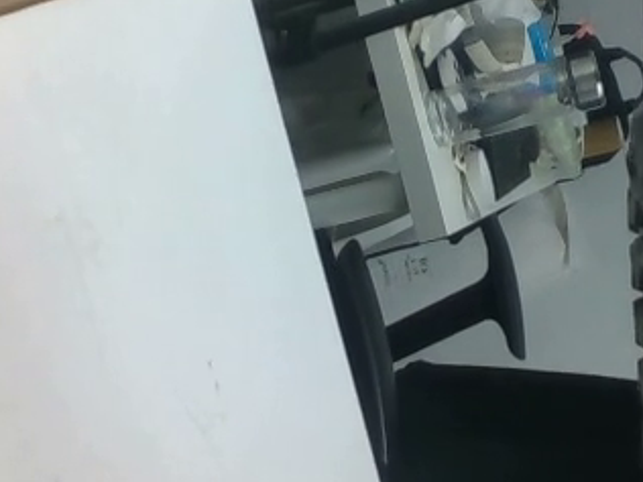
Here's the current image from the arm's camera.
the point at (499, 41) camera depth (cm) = 154
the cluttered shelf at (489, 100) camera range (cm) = 143
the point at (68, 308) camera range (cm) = 49
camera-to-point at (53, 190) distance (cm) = 50
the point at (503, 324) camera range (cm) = 173
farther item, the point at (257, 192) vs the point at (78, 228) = point at (257, 192)
